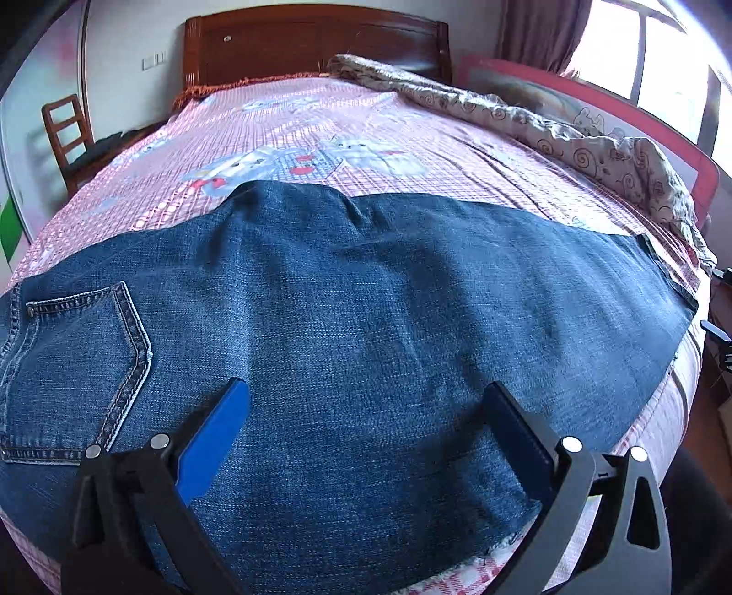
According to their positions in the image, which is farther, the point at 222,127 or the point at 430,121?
the point at 430,121

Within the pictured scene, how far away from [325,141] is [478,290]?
327 millimetres

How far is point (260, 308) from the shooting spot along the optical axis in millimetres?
132

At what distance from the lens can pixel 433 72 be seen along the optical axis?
1.443 metres

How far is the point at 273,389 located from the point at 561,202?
41.6 cm

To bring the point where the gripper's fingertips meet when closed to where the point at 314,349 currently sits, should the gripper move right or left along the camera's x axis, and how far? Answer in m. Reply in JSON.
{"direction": "left", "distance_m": 0.023}

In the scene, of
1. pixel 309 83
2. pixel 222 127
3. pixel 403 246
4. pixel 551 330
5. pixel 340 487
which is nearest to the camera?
pixel 340 487

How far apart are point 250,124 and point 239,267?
0.519 metres

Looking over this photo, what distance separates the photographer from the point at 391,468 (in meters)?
0.091

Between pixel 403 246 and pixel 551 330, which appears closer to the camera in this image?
pixel 551 330

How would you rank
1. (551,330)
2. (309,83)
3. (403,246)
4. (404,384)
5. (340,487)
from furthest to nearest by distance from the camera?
(309,83), (403,246), (551,330), (404,384), (340,487)

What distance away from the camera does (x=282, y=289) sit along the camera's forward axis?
0.467 ft

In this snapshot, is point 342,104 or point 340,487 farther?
point 342,104

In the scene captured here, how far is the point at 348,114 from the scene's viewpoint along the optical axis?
54.1 centimetres

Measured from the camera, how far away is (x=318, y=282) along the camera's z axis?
149mm

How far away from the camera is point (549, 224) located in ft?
0.742

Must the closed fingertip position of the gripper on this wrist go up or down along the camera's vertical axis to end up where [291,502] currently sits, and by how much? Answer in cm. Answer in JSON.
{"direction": "down", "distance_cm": 3.3}

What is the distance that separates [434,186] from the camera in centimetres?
26.3

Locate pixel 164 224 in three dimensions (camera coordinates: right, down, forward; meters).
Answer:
(-0.174, -0.071, 0.189)

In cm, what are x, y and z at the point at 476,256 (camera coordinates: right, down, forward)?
(7.3, -3.4, 17.6)

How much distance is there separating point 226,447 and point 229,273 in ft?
0.297

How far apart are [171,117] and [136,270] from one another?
1.257m

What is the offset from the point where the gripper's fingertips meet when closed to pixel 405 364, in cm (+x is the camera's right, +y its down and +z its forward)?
(1.8, -1.0, -0.8)

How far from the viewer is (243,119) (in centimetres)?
52.1

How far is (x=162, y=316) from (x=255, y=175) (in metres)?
0.204

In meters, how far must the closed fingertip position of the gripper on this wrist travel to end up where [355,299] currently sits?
0.042

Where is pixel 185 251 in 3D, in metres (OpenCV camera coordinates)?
(-0.106, -0.032, 0.139)
